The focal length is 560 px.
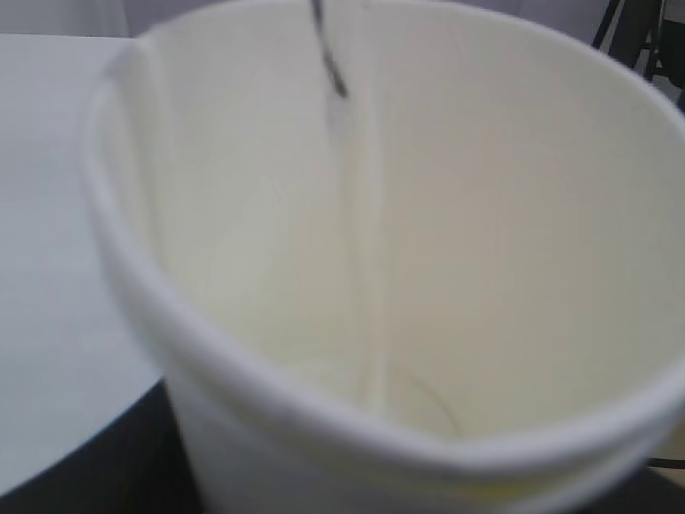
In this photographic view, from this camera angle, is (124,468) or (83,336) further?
(83,336)

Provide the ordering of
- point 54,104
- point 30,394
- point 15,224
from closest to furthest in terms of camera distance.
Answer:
point 30,394 < point 15,224 < point 54,104

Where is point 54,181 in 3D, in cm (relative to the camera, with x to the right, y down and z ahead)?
(-18.2, -4.8, 35.5)

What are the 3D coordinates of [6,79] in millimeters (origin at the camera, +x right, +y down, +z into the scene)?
(-275, -145, 458)

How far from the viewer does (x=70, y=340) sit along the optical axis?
0.260 m

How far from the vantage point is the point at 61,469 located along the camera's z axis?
0.077 meters

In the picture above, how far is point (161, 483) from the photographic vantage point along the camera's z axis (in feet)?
0.250

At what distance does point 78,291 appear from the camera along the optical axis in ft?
0.930

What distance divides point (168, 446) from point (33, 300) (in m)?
0.233

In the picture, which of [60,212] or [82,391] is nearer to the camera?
[82,391]

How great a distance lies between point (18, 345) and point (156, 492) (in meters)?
0.219

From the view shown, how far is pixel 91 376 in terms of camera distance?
245mm

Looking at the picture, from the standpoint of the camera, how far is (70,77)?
1.540 feet

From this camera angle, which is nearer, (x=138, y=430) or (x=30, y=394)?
(x=138, y=430)

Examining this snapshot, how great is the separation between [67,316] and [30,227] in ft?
0.261

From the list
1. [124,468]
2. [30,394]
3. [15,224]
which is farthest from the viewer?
[15,224]

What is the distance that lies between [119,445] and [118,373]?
0.180m

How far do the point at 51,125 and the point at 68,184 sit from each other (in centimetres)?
8.3

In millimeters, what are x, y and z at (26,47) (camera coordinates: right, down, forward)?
(-288, -191, 511)

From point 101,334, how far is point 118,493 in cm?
21.1

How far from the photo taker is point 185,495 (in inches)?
3.45

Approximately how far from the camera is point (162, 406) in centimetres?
9.3

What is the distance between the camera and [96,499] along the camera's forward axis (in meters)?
0.068
